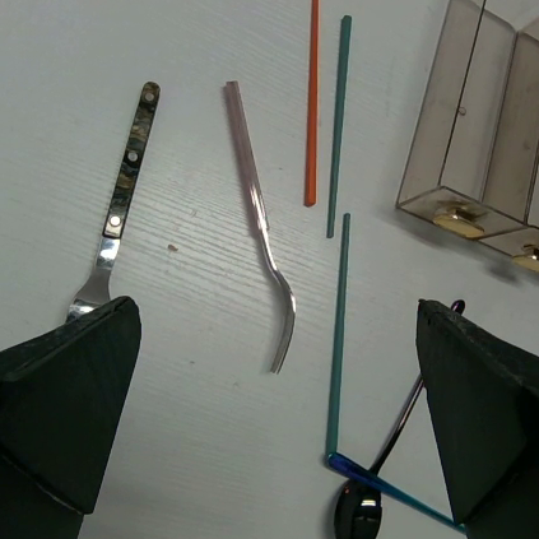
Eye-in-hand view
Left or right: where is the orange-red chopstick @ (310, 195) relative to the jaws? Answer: Right.
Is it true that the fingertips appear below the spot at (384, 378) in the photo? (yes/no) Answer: No.
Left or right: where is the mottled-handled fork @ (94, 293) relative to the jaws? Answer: Left.
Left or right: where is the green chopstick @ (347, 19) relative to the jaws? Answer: Right.
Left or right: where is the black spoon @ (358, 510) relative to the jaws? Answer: Right.
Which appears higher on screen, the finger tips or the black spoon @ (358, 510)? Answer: The finger tips.
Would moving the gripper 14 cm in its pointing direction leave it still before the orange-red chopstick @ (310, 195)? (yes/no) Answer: Yes.
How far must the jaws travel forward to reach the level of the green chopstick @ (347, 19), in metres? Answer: ~0.332 m.
